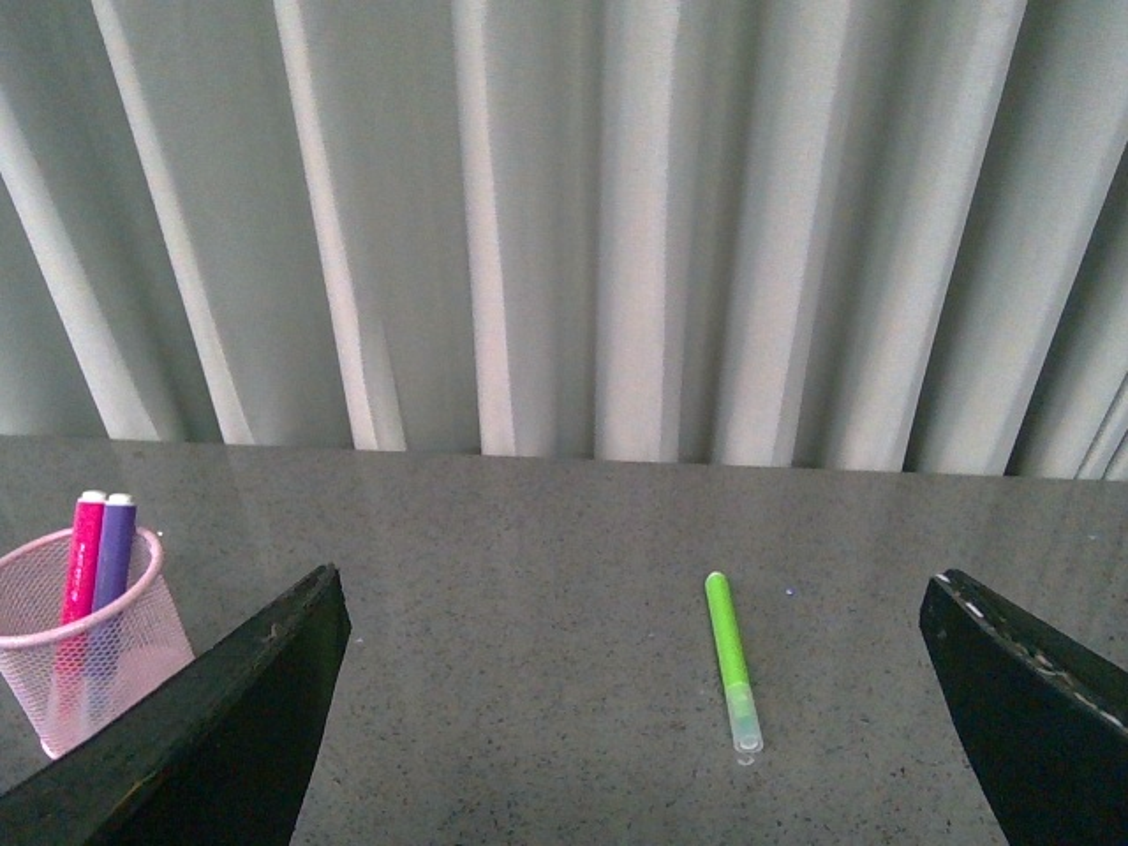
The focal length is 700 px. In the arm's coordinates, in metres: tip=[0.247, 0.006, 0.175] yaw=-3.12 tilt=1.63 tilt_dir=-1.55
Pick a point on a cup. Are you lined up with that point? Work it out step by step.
Cup: pixel (89, 661)
Going straight down, the gripper lands: below the picture
Error right in the picture ≈ -0.239 m
Error up in the picture ≈ 0.165 m
Picture right, in the arm's axes = (cos(yaw), sin(yaw)) = (cos(-3.12), sin(-3.12)) = (-1.000, -0.022)
Picture up, in the arm's axes = (-sin(yaw), cos(yaw)) = (0.022, -1.000)
Move = error right * picture right + error up * picture up = -0.239 * (-1.000, -0.022) + 0.165 * (0.022, -1.000) = (0.243, -0.160) m
Goal = tip + move = (0.247, 0.006) + (0.243, -0.160) = (0.490, -0.154) m
Length of the move = sqrt(0.243^2 + (-0.160)^2) = 0.291 m
Lined up (within 0.02 m)? 0.291 >= 0.02, so no
